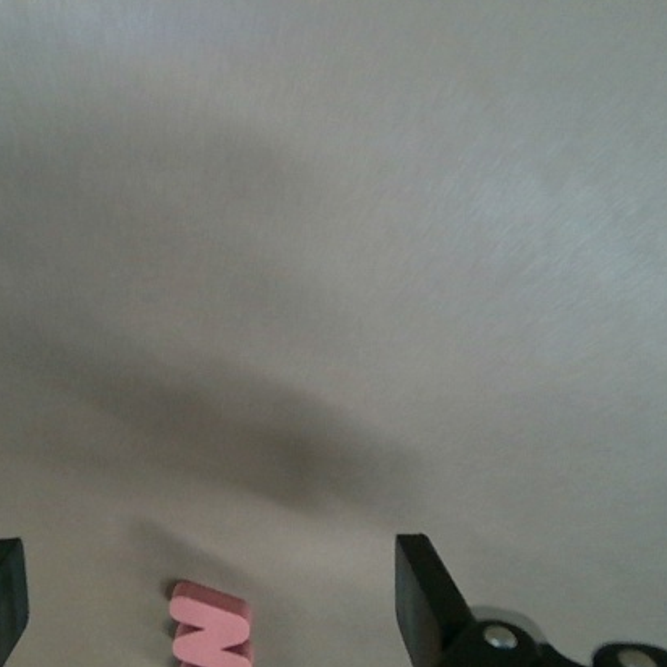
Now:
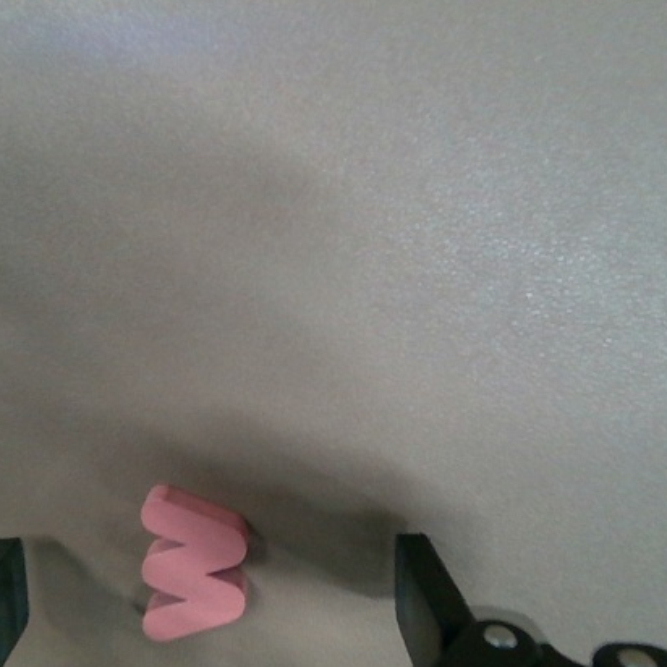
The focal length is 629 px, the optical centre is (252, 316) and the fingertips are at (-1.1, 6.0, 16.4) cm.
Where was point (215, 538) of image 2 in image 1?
[226, 623]
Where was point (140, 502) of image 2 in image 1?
[167, 597]
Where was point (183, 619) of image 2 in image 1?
out of view
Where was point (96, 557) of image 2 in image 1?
[137, 636]
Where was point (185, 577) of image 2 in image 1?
[205, 651]
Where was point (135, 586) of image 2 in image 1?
[168, 658]
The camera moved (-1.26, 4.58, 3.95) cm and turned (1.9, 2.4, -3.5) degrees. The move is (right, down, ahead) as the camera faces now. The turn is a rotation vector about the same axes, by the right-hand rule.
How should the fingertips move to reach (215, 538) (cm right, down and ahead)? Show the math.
In image 1: (226, 623)
Lens distortion: small
Without the rotation = (226, 623) rotated by (-1.9, -2.4, 3.5) degrees = (179, 647)
Shift in y = 647 - 538 = 109 px
Pixels from centre = 647 - 316 = 331 px
Depth = (focal length · move down - pixels from centre · move ahead) / shift = (629 · 4.58 - 331 · 3.95) / 109 = (2880.82 - 1307.45) / 109 = 1573.37 / 109 = 14.4 cm
Right of the camera = (x - centre x) · depth / focal length = (215 - 252) · 14.4 / 629 = -0.8 cm
Down from the camera = (y - centre y) · depth / focal length = (538 - 316) · 14.4 / 629 = 5.1 cm
From the fingertips = (right, down, depth) - fingertips = (-0.8, 5.1, 14.4) - (-1.1, 6.0, 16.4) = (0.3, -0.9, -2.0) cm
Between the fingers? maybe
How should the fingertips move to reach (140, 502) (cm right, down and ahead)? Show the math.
In image 1: (167, 597)
Lens distortion: small
Without the rotation = (167, 597) rotated by (-1.9, -2.4, 3.5) degrees = (120, 618)
Shift in y = 618 - 502 = 116 px
Pixels from centre = 618 - 316 = 302 px
Depth = (focal length · move down - pixels from centre · move ahead) / shift = (629 · 4.58 - 302 · 3.95) / 116 = (2880.82 - 1192.9) / 116 = 1687.92 / 116 = 14.6 cm
Right of the camera = (x - centre x) · depth / focal length = (140 - 252) · 14.6 / 629 = -2.6 cm
Down from the camera = (y - centre y) · depth / focal length = (502 - 316) · 14.6 / 629 = 4.3 cm
From the fingertips = (right, down, depth) - fingertips = (-2.6, 4.3, 14.6) - (-1.1, 6.0, 16.4) = (-1.5, -1.7, -1.8) cm
Between the fingers? no
